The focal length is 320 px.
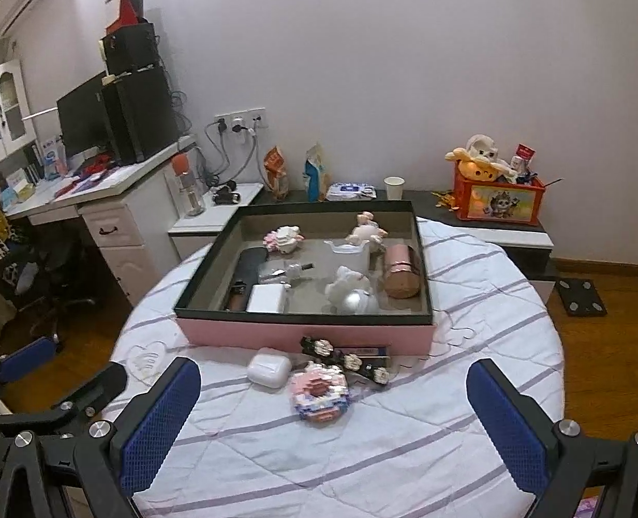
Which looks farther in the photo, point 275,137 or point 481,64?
point 275,137

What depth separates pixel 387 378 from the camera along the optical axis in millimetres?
284

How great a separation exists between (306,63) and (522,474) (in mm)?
1303

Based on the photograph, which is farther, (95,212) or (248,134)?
(248,134)

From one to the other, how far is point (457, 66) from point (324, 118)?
1.860 ft

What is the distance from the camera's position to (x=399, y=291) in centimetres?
36.5

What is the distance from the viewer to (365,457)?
230mm

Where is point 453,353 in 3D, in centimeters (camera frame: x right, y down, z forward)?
(14.0, 9.9, 30.2)

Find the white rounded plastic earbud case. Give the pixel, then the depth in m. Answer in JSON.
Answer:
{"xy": [269, 369], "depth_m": 0.302}

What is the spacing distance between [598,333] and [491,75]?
3.859 feet

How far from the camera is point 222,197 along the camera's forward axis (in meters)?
1.279

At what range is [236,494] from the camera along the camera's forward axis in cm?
21.0

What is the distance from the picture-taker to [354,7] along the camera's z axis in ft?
2.935

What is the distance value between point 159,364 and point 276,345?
151 millimetres

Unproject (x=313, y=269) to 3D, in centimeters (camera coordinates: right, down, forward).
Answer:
(-0.8, 1.4, 44.1)

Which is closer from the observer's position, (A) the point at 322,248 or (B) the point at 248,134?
(A) the point at 322,248

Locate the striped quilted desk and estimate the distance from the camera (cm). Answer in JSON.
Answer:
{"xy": [389, 460], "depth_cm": 22.4}

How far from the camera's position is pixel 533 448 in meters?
0.057

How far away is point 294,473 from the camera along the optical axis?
226 mm
